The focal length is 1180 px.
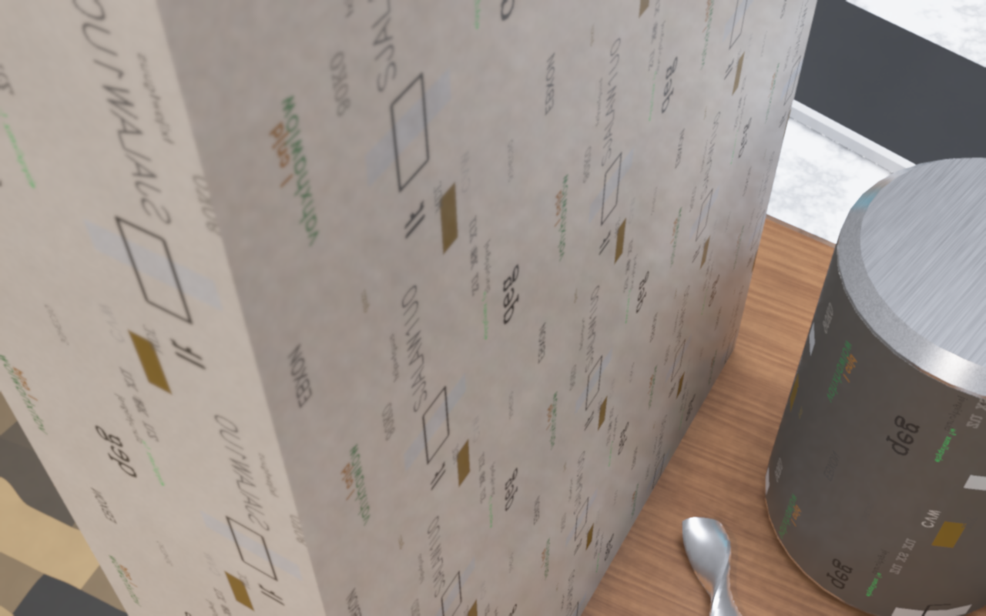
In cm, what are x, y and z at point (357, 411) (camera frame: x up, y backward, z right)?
(-1.2, -13.8, -1.6)

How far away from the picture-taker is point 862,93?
17.73 inches

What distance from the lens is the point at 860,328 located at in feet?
0.850

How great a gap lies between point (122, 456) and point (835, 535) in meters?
0.210

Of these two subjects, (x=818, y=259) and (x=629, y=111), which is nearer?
(x=629, y=111)

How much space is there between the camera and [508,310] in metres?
0.171

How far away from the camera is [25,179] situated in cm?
11.1

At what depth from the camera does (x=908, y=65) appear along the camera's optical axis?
0.461 m

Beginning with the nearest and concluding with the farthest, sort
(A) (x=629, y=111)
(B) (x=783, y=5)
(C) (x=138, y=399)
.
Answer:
(C) (x=138, y=399), (A) (x=629, y=111), (B) (x=783, y=5)

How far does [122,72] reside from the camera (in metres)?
0.089

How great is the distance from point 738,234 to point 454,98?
19.5cm

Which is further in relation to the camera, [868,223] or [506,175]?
[868,223]

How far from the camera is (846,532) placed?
11.89 inches

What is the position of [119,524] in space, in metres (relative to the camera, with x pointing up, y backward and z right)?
(-0.033, -0.177, -0.056)

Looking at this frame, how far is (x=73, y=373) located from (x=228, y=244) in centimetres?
5.1

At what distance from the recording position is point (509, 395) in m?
0.188

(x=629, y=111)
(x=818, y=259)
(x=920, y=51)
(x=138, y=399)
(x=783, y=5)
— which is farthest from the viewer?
(x=920, y=51)

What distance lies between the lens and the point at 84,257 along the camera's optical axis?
11.6cm

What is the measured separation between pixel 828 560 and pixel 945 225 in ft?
0.326

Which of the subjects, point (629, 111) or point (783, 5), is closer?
point (629, 111)

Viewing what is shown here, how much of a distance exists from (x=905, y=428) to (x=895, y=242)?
0.137 feet

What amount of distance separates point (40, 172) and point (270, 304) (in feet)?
0.079

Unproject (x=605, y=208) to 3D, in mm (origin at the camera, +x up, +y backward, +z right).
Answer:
(16, -194, 19)
